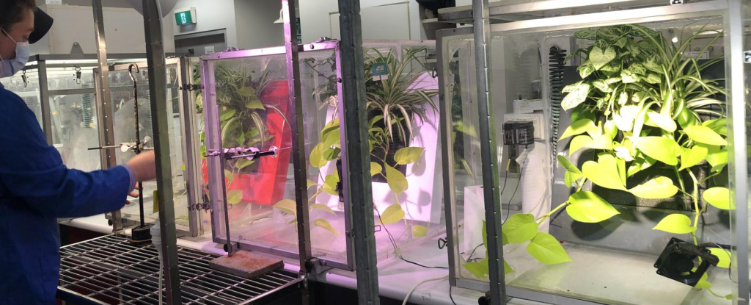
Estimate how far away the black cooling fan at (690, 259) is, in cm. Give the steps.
Opposite edges: (664, 247), (715, 265)
Actual span ≈ 13.1 cm
Span in pixels = √((715 − 664)² + (265 − 247)²) = 54 px
Focal length ≈ 650 px
Depth = focal length × actual span / span in pixels = 650 × 13.1 / 54 = 157.7 cm
